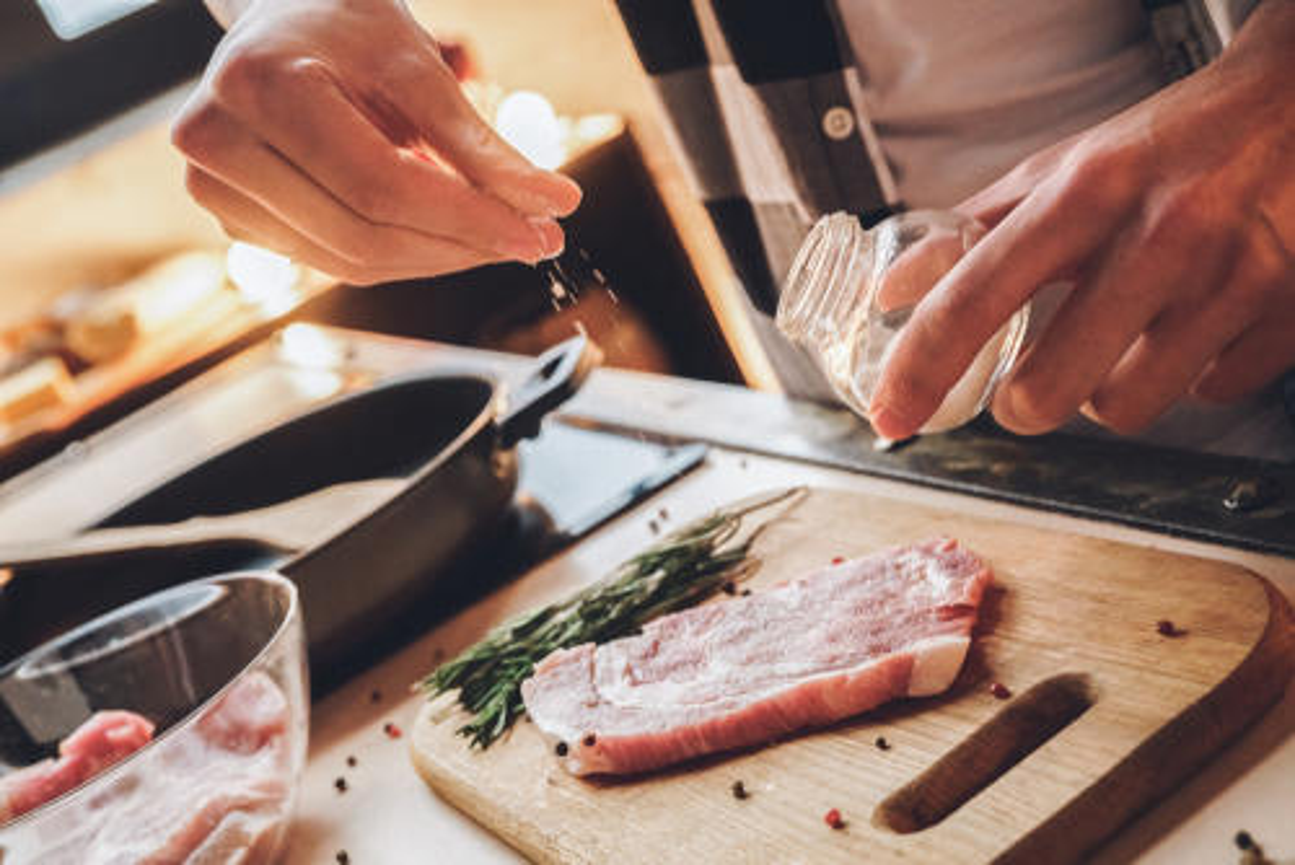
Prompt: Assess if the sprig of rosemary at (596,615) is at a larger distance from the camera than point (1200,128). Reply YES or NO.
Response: YES.

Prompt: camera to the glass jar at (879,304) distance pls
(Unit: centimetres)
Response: 63.7 cm.

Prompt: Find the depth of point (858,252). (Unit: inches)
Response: 25.2 in.

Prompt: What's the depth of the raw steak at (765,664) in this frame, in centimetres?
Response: 67.3 cm.

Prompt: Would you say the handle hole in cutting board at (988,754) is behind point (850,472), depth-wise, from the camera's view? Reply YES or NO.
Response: NO.

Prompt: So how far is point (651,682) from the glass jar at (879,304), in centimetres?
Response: 15.4 cm.

